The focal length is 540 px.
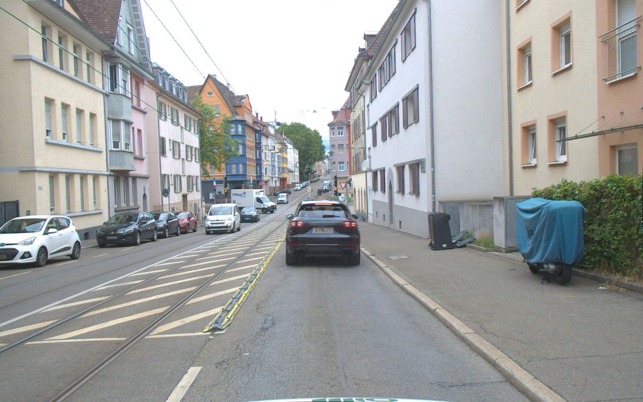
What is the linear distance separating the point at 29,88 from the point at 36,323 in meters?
18.8

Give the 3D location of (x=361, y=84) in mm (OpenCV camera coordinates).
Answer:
(2603, -7968, 40113)

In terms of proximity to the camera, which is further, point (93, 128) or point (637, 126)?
point (93, 128)

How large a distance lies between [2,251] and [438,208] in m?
14.6

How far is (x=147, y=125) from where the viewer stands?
142ft

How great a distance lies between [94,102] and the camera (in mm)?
30274

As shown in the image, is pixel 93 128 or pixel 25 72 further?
pixel 93 128

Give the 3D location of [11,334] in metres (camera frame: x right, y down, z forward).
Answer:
(-4.18, 1.73, 7.17)

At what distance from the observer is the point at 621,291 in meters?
7.99

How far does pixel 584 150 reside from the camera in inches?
581

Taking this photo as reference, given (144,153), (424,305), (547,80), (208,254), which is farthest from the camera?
(144,153)

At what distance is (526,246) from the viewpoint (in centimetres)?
991

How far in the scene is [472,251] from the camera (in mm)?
15045

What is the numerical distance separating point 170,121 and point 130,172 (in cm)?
1245

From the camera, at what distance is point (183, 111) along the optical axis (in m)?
52.0

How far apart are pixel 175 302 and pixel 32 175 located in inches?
695

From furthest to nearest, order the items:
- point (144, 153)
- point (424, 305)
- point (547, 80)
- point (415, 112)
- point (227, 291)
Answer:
point (144, 153)
point (415, 112)
point (547, 80)
point (227, 291)
point (424, 305)

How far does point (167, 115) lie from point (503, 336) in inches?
1730

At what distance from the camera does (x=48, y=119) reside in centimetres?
2525

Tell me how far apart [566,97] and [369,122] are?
2581 centimetres

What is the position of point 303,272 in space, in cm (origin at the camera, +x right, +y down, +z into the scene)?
(-56, 172, 1296)

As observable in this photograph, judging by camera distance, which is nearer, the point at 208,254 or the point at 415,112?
the point at 208,254

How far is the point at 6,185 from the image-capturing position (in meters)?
23.4
